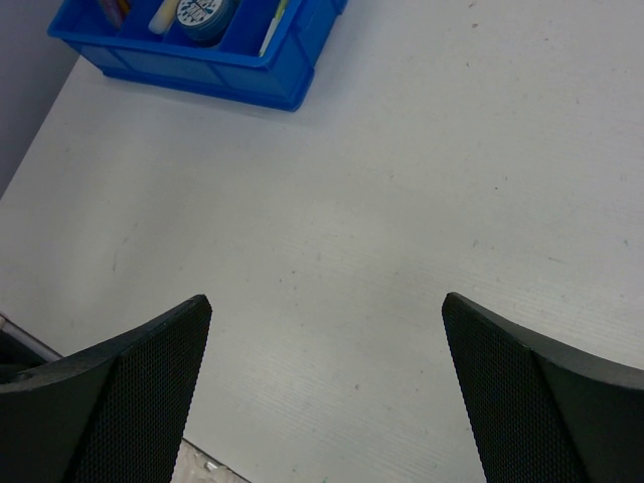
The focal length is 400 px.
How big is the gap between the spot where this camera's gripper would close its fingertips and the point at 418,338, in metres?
0.211

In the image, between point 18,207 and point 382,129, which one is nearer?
point 382,129

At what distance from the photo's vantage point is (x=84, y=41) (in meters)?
0.473

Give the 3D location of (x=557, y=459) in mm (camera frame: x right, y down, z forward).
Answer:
(44, 41, 75)

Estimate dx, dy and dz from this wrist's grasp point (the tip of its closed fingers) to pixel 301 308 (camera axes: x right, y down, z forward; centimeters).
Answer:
(-2.6, 4.0, 22.8)

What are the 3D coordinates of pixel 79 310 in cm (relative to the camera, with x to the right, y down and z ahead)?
(-29.6, 7.4, 46.3)

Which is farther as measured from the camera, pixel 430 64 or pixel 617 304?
pixel 430 64

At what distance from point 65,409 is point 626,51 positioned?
1.526ft

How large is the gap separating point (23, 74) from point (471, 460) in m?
0.762

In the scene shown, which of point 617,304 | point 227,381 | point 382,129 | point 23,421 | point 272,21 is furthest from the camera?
point 272,21

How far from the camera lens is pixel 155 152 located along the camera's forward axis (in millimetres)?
496

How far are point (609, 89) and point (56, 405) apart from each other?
43.7 cm

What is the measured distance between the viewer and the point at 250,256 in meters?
0.411

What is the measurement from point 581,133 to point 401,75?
0.591ft

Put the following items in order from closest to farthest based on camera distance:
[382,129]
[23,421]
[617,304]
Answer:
[23,421]
[617,304]
[382,129]

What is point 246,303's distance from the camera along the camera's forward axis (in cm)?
39.7

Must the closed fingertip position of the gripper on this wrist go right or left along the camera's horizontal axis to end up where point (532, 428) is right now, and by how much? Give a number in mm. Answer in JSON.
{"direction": "right", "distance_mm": 45}

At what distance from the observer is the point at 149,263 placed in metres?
0.450

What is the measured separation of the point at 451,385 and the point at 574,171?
209mm

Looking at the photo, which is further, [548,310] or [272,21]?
[272,21]

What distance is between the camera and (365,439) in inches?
12.89

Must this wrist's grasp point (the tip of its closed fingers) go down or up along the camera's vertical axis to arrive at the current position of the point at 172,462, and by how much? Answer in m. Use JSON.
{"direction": "down", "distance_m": 0.044}

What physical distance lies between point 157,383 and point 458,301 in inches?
3.77

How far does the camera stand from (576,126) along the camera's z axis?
34.5 centimetres

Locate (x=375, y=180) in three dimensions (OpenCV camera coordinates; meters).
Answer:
(0.045, -0.066, 0.390)

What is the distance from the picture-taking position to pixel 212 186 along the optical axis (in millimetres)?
452

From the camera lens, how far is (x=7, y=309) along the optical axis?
50.2 cm
